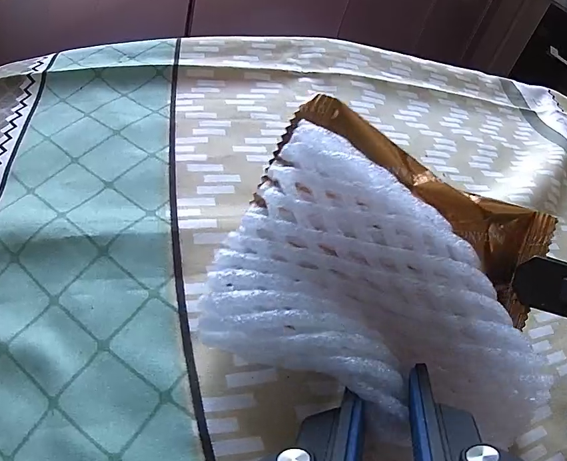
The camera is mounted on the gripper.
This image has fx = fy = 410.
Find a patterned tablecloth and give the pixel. [67, 259]
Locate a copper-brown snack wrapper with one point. [467, 219]
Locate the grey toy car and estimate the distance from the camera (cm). Not in this picture.
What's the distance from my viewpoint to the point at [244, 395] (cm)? Around 11.7 cm.
